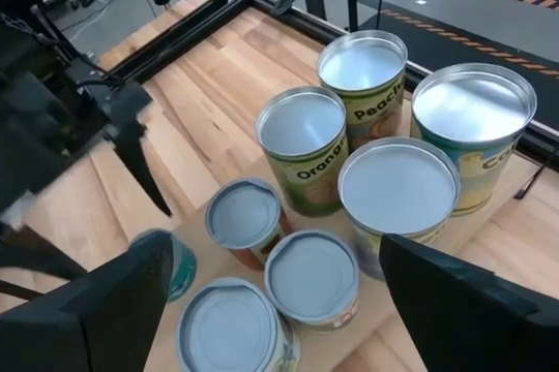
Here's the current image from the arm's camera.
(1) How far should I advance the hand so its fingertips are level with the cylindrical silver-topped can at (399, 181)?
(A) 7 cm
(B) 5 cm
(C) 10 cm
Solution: C
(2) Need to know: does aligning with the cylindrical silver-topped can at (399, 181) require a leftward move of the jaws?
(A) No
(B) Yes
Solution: A
